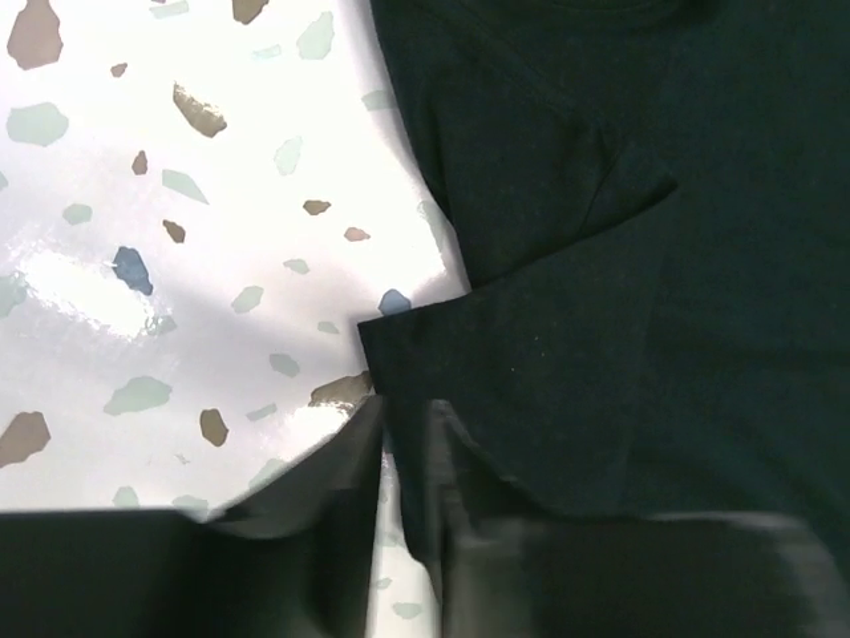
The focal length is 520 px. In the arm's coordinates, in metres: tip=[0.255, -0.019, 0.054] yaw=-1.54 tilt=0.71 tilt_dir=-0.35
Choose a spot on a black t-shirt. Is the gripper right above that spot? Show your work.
Black t-shirt: pixel (632, 160)
Going straight down, the gripper lands at: (374, 370)
Gap right in the image: about 0.101 m
Gap up in the image: about 0.077 m
Image right, in the arm's axes = (cos(yaw), sin(yaw)) = (cos(-1.54), sin(-1.54)) = (0.031, -1.000)
Image up, in the arm's axes = (-sin(yaw), cos(yaw)) = (1.000, 0.031)
Move = gap right * image right + gap up * image up = 0.101 * (0.031, -1.000) + 0.077 * (1.000, 0.031) = (0.080, -0.099) m
Goal = tip + move = (0.255, -0.019) + (0.080, -0.099) = (0.335, -0.118) m
Length of the move = sqrt(0.080^2 + (-0.099)^2) = 0.127 m
Lined up (within 0.02 m)? 0.127 >= 0.02, so no
